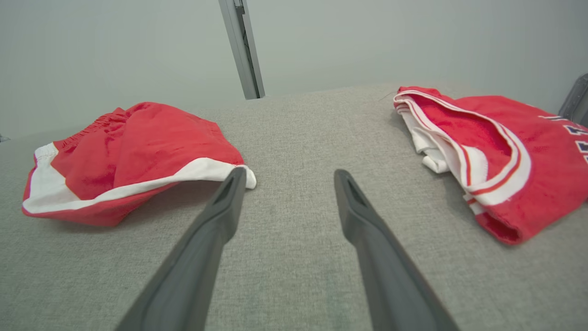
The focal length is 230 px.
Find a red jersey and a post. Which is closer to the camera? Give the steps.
Red jersey: at (505, 151), depth ≈ 18.6 cm
Post: at (241, 45), depth ≈ 62.2 cm
Depths: 18.6 < 62.2
Answer: red jersey
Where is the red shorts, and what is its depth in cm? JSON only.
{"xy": [138, 142], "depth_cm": 21.5}
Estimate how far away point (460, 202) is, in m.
0.178
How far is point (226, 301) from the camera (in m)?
0.143
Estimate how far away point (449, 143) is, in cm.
19.7
